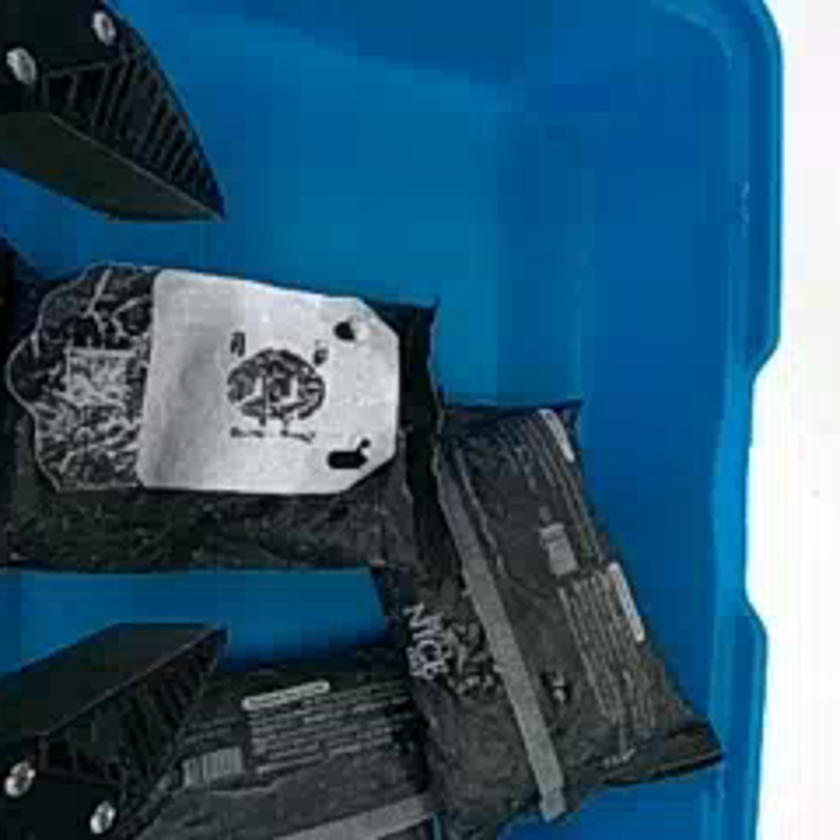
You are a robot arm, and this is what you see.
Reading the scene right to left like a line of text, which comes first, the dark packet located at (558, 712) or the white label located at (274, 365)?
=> The dark packet.
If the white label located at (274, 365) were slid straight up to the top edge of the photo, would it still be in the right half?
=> No.
